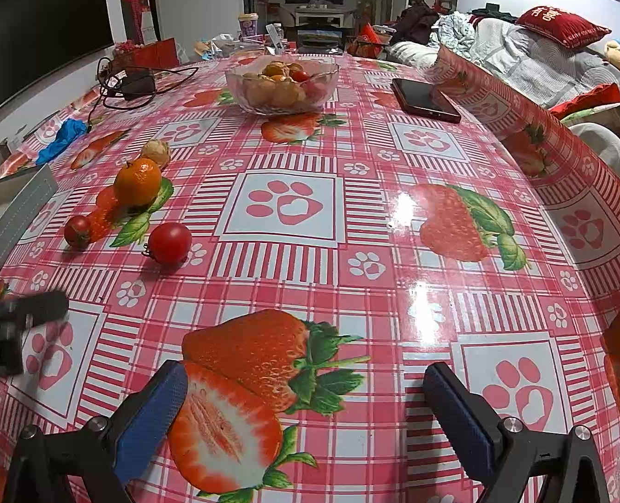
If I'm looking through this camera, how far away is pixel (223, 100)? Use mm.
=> About 327mm.
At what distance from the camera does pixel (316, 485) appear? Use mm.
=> About 78mm.
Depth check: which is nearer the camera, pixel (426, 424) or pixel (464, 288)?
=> Pixel (426, 424).
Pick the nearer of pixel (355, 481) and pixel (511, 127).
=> Pixel (355, 481).
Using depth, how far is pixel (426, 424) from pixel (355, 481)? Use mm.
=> About 37mm.
